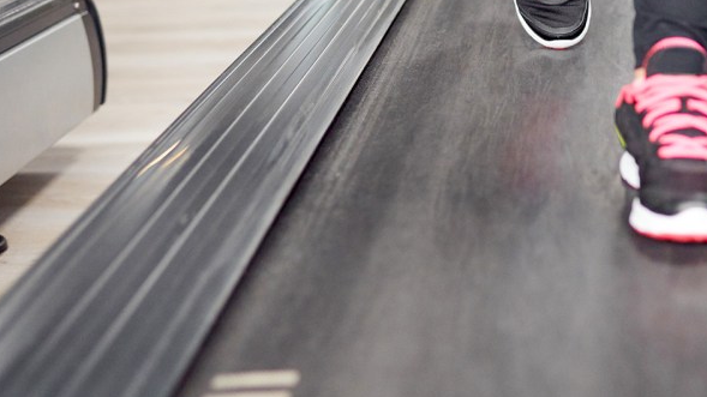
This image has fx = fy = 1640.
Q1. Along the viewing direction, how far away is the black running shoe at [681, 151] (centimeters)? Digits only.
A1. 125.6

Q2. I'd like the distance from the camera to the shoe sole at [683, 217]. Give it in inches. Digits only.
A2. 48.7

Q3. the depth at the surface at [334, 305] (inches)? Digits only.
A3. 46.4

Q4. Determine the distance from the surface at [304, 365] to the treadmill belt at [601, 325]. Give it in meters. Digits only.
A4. 0.204

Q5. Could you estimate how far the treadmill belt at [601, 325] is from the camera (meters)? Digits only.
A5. 1.134

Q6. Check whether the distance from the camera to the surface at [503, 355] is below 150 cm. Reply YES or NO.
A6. YES

